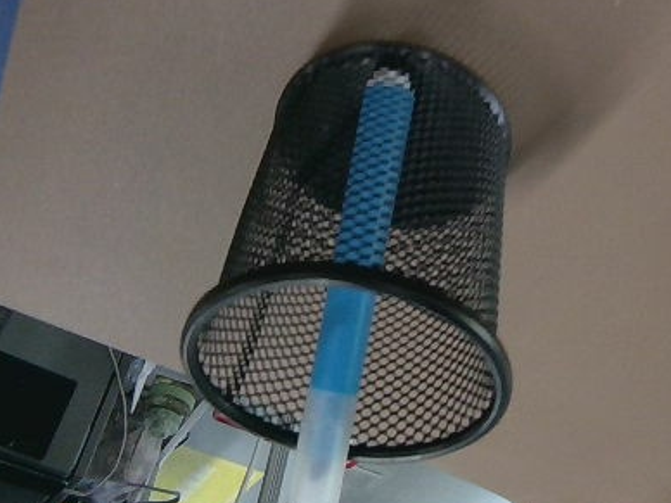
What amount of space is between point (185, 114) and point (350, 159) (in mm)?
88

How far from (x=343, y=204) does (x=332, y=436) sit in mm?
74

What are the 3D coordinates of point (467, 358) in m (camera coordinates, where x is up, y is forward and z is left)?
(-0.035, 0.256, -0.043)

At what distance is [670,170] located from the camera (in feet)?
0.89

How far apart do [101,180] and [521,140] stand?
0.17 meters

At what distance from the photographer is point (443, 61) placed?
0.828 feet

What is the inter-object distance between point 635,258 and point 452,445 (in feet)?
0.39

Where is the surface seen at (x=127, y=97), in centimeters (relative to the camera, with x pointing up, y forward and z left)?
(5.5, 29.1, 7.4)

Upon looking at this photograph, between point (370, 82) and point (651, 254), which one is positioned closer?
point (370, 82)

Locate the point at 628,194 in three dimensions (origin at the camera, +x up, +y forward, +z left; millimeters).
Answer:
(21, 285, -108)

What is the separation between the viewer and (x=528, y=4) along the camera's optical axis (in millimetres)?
235

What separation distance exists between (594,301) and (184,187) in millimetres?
177

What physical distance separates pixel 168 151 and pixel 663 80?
18.0 centimetres

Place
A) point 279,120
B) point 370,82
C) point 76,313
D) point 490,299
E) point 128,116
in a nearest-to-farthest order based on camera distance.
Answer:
point 490,299
point 370,82
point 279,120
point 128,116
point 76,313

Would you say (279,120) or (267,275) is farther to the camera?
(279,120)

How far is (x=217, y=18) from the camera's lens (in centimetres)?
25.9

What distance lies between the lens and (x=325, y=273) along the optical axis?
0.658 ft

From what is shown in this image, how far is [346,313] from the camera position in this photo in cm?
24.9

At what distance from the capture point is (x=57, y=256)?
1.213 feet

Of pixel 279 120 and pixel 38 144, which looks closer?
pixel 279 120

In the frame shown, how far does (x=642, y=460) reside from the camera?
42.4 centimetres

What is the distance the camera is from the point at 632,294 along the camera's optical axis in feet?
1.07

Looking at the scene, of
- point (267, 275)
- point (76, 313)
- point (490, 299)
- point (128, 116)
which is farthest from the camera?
point (76, 313)
